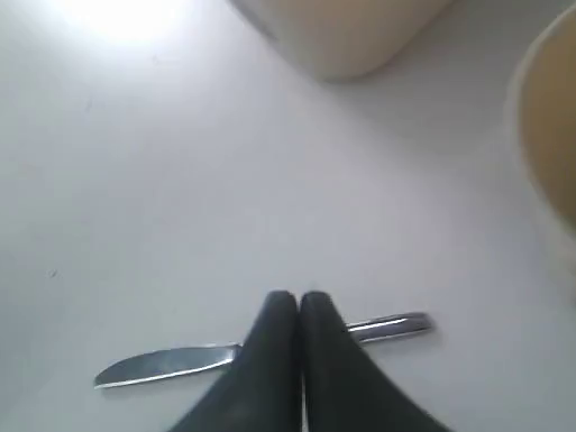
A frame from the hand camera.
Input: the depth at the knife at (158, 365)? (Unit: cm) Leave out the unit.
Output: 34.0
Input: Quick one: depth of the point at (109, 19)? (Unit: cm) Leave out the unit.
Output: 49.6
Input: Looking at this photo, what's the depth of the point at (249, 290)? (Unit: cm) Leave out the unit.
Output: 33.5
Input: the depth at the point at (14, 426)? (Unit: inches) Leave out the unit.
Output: 14.3
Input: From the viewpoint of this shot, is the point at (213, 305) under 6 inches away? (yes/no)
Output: no
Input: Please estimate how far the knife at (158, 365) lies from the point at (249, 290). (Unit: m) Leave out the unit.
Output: 0.072
